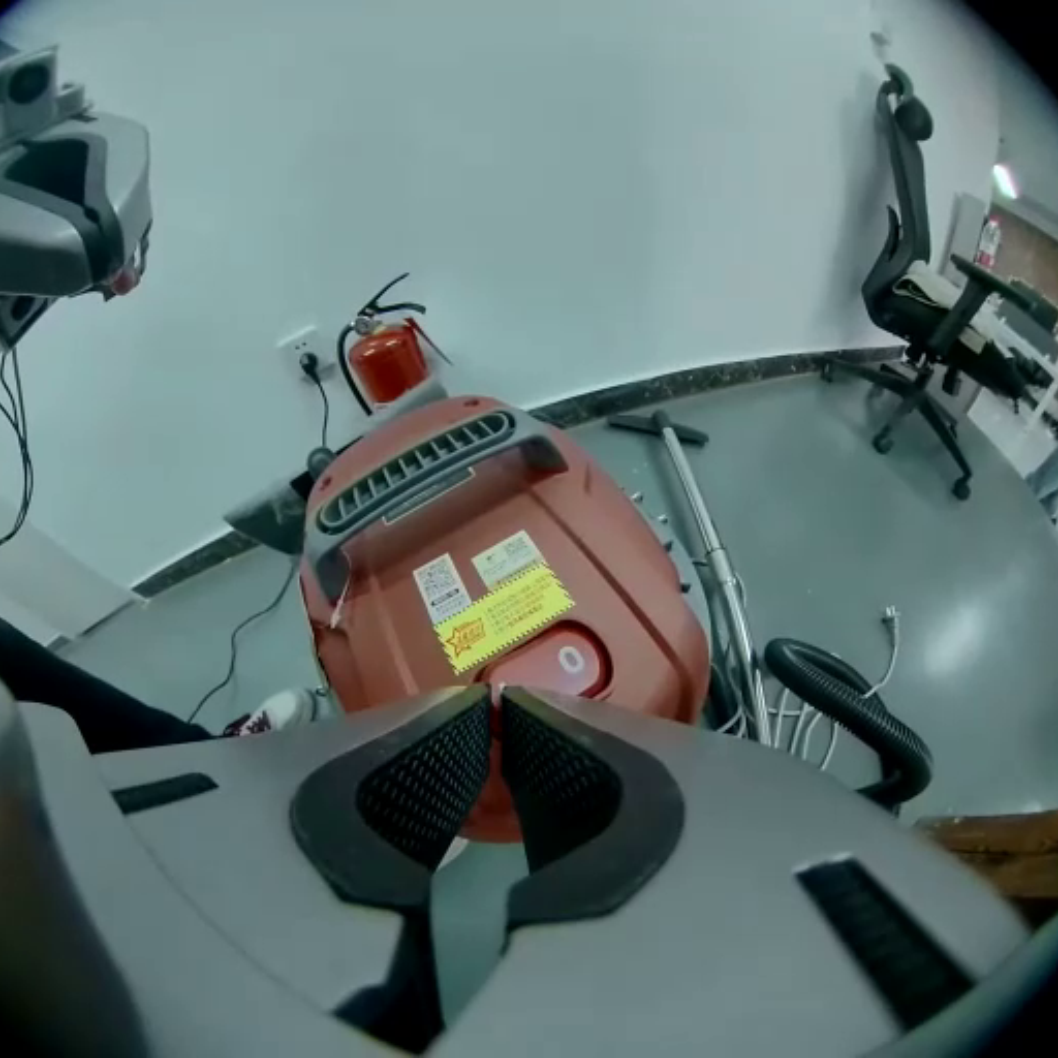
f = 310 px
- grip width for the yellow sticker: 25 mm
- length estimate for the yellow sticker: 60 mm
